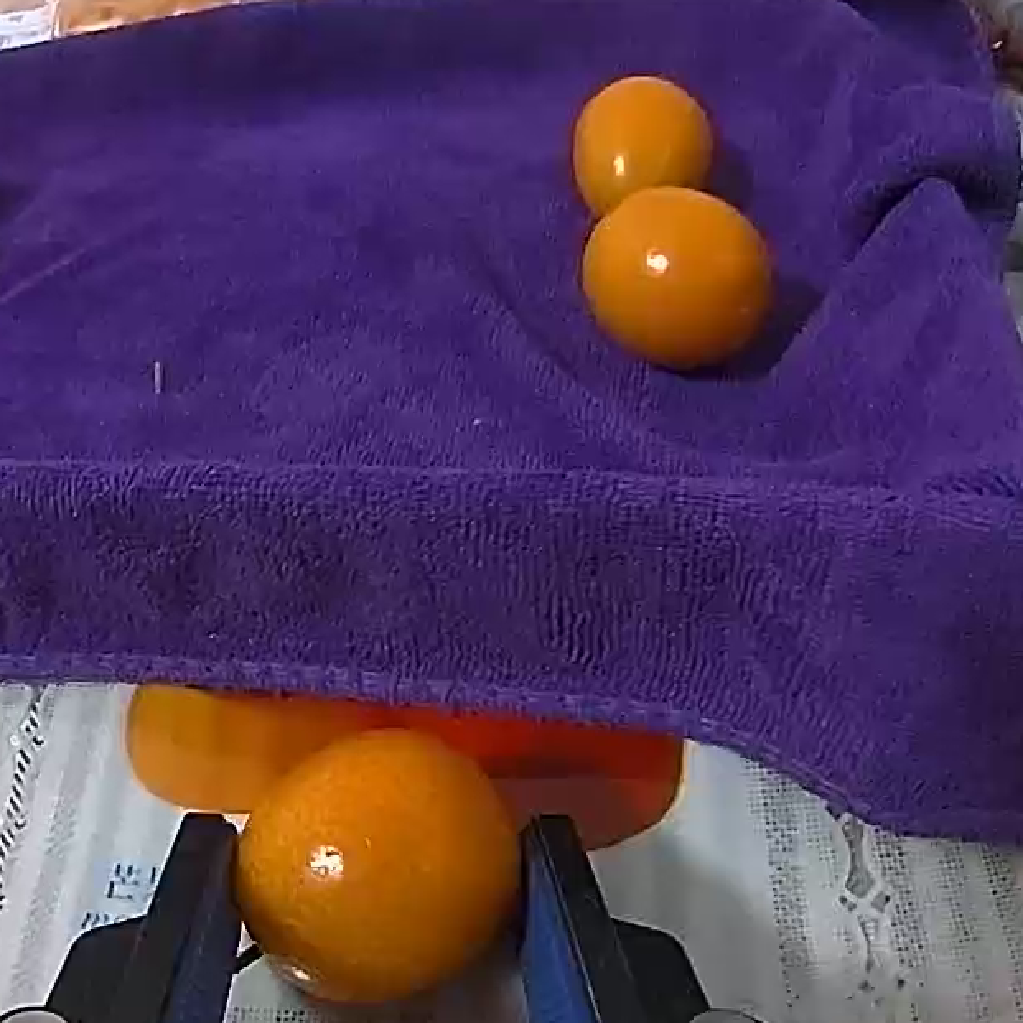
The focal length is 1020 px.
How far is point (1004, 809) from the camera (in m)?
0.11
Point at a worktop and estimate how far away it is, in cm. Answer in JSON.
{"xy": [936, 949], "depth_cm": 10.9}
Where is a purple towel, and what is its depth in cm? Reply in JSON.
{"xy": [294, 389], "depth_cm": 19.3}
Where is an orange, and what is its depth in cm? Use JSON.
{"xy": [379, 862], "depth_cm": 10.4}
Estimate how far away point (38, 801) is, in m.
0.15
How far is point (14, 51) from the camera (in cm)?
29.0
